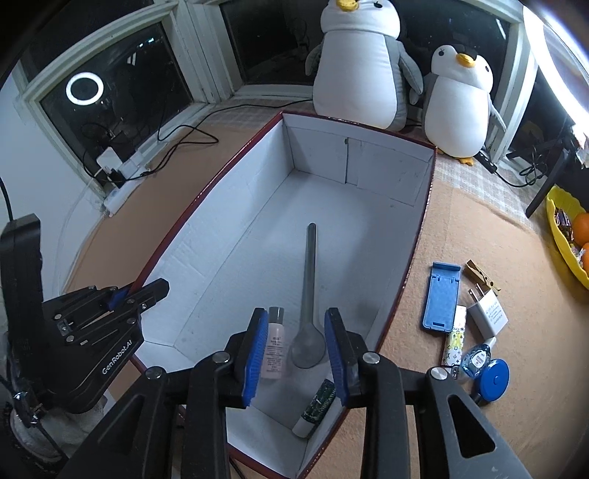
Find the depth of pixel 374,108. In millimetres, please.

296 mm from the camera.

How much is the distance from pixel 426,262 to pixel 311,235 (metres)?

approx 0.141 m

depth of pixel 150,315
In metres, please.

Its depth is about 0.182 m.

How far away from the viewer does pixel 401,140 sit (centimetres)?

Around 19.8 cm.

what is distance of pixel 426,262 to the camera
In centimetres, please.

About 23.5 cm from the camera.

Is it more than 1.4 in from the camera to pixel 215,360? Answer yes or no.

Yes.

